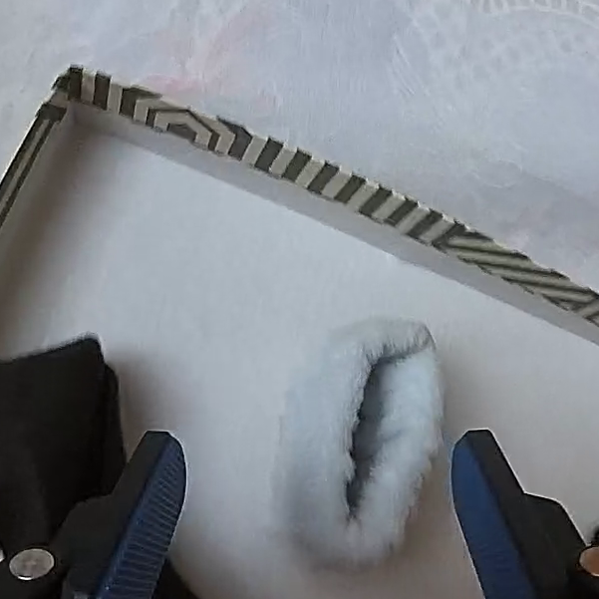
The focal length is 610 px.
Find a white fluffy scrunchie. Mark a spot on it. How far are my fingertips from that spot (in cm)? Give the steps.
Where the fingertips would meet: pixel (319, 445), depth ≈ 13.1 cm
White fluffy scrunchie: pixel (361, 425), depth ≈ 17.8 cm
Forward = object depth - fingertip depth = 17.8 - 13.1 = 4.7 cm
Right of the fingertips ≈ 1.2 cm
Down from the fingertips ≈ 0.6 cm
Total distance = √(forward² + right² + down²) = √(4.7² + 1.2² + 0.6²) = 4.9 cm
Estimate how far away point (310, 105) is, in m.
0.23
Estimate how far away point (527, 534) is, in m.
0.08
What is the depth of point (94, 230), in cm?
20.1
